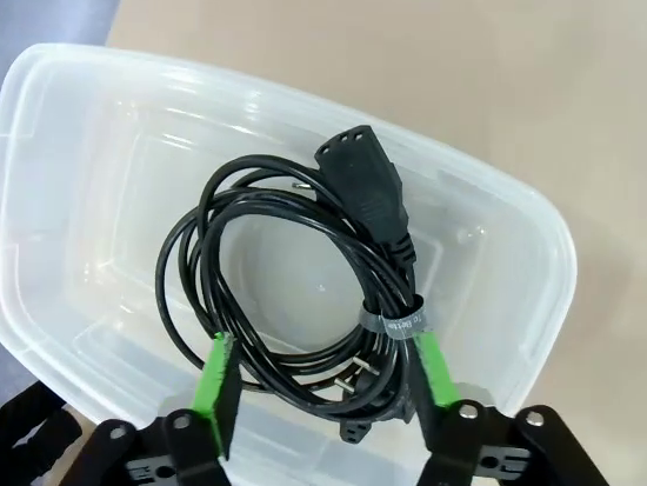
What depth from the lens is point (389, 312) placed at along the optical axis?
188 mm

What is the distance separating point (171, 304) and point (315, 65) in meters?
0.213

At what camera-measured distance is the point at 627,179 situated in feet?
0.768

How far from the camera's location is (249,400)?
0.961 feet

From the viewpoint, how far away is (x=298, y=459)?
0.820 ft

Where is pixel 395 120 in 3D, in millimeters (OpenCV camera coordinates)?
(47, -79, 266)

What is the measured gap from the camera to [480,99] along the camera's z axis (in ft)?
0.822

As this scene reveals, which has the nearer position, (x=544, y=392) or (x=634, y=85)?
(x=634, y=85)

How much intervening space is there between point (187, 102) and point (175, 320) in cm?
17.0

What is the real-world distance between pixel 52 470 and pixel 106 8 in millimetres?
1641

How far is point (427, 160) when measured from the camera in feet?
0.539

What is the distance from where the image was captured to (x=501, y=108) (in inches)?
9.78

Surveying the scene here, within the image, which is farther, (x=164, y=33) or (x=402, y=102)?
(x=164, y=33)

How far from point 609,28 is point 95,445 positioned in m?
0.344

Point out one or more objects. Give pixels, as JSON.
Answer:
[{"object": "clear plastic bin", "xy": [515, 250]}, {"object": "coiled black cable", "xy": [293, 298]}]

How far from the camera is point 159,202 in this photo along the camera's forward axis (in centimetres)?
31.5

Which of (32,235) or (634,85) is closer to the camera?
(634,85)

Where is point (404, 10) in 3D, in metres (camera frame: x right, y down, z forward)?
(0.053, -0.154, 0.251)
